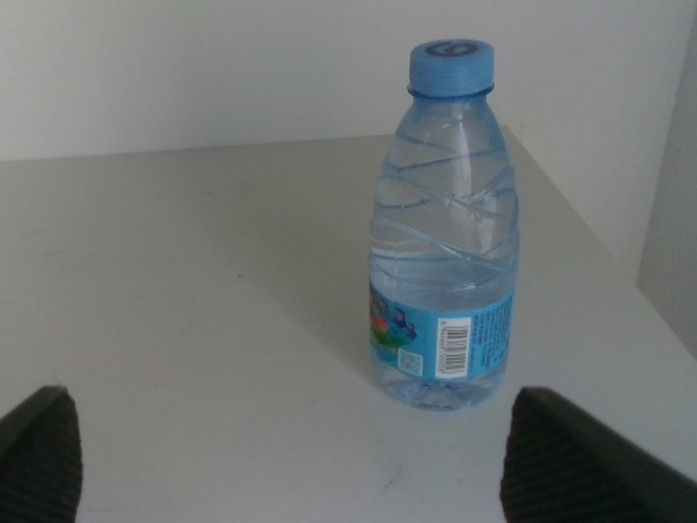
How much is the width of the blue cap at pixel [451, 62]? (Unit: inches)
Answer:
1.2
